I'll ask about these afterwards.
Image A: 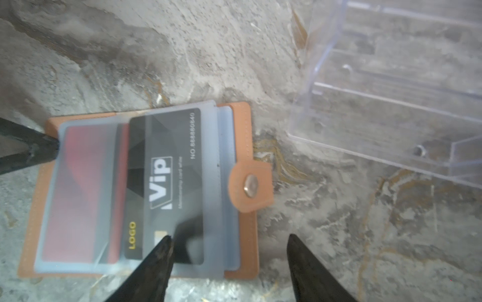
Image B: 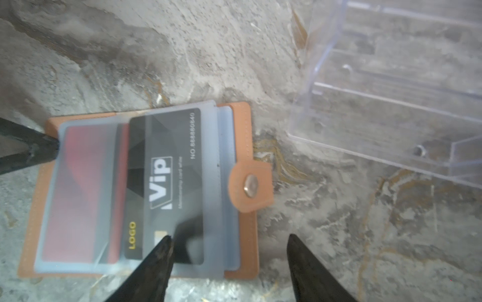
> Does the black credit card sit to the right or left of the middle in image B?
Left.
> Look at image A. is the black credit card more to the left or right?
Left.
